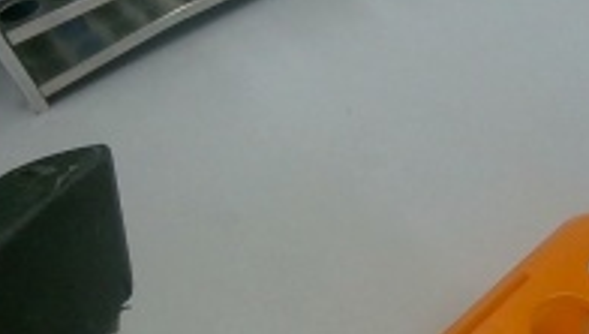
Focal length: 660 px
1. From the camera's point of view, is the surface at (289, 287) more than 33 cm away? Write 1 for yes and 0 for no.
0
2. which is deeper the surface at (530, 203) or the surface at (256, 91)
The surface at (256, 91)
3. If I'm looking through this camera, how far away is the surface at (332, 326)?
21.6 cm
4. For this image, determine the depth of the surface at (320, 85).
30.6 cm
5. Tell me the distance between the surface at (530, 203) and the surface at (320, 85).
11.6 cm
